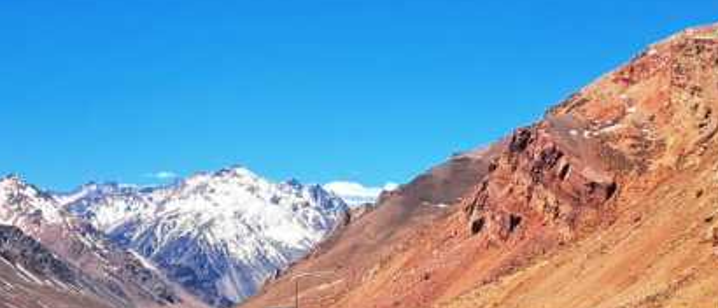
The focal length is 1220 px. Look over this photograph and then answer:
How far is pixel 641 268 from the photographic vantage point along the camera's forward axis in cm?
7686

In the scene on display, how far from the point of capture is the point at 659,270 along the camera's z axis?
243 feet

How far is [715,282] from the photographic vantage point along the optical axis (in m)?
66.9

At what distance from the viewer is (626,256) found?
80.3 m

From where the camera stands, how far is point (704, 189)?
80.4 meters

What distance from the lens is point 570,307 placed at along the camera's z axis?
7830 centimetres

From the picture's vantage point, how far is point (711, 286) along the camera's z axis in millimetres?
66804
